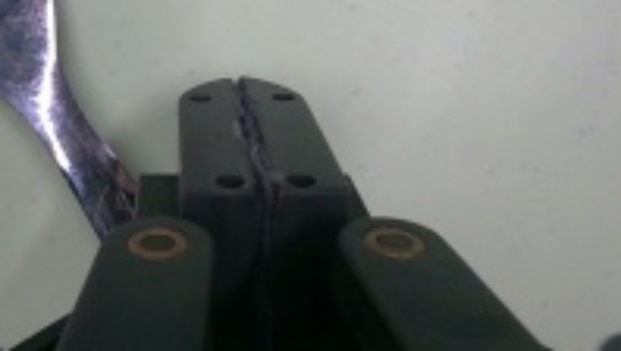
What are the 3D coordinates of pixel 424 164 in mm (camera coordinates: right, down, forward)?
(18, -2, 117)

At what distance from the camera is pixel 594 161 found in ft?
0.41

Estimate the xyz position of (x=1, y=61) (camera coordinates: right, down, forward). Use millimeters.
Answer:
(-48, -18, 101)

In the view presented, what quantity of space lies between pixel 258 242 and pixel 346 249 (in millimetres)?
10

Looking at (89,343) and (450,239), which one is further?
(450,239)

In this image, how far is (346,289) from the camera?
7.4 centimetres

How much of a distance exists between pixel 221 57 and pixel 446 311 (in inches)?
2.32

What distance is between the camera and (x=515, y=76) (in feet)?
0.39

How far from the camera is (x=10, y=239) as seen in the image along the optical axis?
0.336 feet

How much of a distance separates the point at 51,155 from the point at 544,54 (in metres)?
0.08

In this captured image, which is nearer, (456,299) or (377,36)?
(456,299)

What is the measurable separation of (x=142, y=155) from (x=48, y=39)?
0.02 meters

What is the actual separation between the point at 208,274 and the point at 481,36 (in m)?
0.07

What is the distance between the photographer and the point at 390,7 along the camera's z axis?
115 mm

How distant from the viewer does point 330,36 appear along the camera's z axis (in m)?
0.11

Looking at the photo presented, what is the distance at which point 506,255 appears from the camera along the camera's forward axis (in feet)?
0.40

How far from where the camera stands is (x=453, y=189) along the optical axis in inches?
4.67

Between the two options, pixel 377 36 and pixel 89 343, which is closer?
pixel 89 343

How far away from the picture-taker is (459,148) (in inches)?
4.66

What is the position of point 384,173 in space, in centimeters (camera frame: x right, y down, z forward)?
(1.2, 0.0, 11.6)
